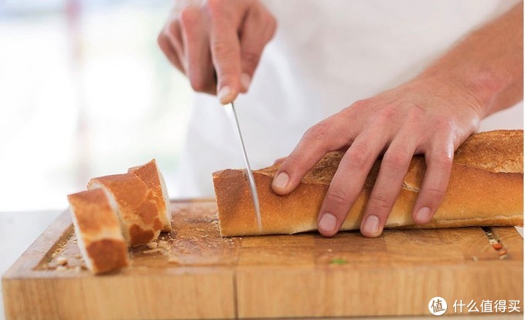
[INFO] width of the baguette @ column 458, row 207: 7.0 centimeters
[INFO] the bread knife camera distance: 100.7 centimeters
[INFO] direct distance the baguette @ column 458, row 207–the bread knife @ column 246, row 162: 22.4 centimeters
